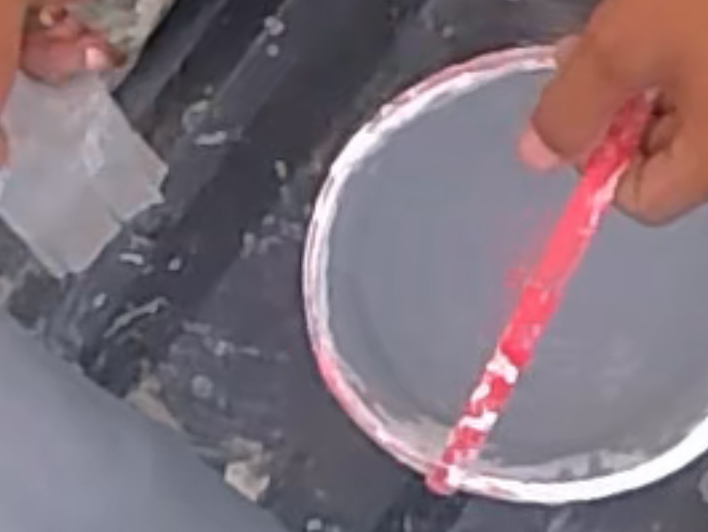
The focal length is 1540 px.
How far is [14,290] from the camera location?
1.008 meters

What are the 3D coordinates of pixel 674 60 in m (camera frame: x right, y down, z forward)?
(0.093, -0.060, 0.457)

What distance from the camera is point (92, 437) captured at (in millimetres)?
1239

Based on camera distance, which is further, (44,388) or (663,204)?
(44,388)

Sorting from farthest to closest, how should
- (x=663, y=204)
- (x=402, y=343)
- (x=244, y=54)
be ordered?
(x=244, y=54), (x=402, y=343), (x=663, y=204)

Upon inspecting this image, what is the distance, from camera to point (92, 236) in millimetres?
630

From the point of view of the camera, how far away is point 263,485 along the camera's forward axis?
99.0 cm

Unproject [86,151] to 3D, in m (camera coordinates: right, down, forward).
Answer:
(-0.103, -0.044, 0.588)

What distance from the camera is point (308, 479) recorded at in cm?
98.4

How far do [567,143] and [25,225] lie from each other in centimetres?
22.2

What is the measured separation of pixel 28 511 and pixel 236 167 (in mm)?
375

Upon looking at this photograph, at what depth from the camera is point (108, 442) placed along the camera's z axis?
1.239m

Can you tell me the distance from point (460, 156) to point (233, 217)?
0.617 ft

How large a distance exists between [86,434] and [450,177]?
488 mm

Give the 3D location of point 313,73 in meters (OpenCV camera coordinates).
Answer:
(-0.026, -0.126, 1.005)

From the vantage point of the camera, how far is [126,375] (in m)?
1.002

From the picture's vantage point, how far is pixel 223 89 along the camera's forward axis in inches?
39.23

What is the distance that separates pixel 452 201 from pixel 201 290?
20.9cm

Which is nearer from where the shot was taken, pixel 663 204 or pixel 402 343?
pixel 663 204

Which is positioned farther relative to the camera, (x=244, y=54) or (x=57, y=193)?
(x=244, y=54)

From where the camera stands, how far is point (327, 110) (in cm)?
101.2

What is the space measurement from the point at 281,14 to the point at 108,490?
0.436 meters

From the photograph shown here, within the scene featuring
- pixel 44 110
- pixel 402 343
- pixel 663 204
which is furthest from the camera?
pixel 402 343
